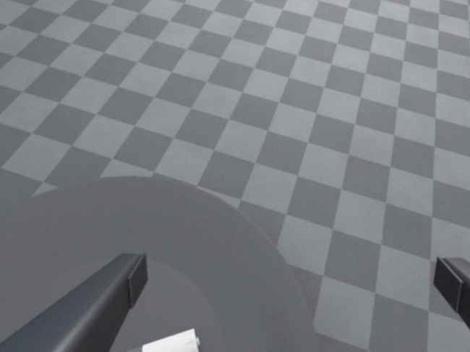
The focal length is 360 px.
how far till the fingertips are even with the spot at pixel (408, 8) The spot at pixel (408, 8) is 37.0 centimetres ahead.
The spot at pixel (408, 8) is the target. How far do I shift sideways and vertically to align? Correction is 17.0 centimetres to the right and 12.9 centimetres up.
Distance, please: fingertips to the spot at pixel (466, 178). It's 24.8 centimetres.
